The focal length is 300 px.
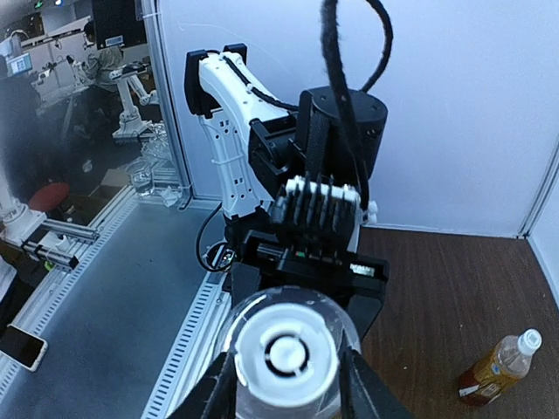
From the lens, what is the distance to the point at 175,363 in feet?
1.488

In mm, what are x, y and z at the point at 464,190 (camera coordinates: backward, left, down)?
(-662, -461, -44)

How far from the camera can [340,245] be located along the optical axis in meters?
0.135

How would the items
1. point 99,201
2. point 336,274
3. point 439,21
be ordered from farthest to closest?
1. point 99,201
2. point 439,21
3. point 336,274

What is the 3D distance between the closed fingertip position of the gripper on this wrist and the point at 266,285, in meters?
0.095

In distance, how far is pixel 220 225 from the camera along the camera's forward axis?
749 millimetres

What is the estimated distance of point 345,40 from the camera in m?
0.520

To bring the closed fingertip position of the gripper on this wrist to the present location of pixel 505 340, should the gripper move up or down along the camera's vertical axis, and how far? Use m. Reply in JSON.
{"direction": "down", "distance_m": 0.131}

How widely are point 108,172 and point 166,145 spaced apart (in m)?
1.017

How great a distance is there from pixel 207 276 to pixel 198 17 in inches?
22.30

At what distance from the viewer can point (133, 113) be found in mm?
1204

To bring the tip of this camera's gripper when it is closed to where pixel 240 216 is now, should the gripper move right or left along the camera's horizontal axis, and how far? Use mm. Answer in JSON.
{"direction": "left", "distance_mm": 79}

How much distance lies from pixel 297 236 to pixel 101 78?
3782mm

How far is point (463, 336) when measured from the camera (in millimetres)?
458

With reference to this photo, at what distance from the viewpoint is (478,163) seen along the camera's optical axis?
611 mm

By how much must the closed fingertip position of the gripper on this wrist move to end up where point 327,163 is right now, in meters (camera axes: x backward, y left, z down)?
(-0.117, -0.030, -0.086)

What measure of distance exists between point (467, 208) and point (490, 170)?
0.123 m

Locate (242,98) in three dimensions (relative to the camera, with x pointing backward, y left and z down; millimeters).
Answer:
(-323, 47, -126)

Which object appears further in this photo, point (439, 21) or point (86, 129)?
point (86, 129)

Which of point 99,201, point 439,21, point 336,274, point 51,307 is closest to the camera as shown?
point 336,274

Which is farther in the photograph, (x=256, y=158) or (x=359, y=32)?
(x=359, y=32)

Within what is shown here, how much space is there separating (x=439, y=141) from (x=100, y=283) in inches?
33.75

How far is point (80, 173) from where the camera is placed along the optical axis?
8.689ft

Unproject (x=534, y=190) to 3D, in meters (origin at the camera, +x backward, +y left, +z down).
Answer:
(-0.612, -0.688, -0.047)

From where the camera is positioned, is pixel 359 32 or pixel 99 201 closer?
pixel 359 32

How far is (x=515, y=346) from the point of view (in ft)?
0.912

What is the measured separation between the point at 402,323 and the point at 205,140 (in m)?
0.620
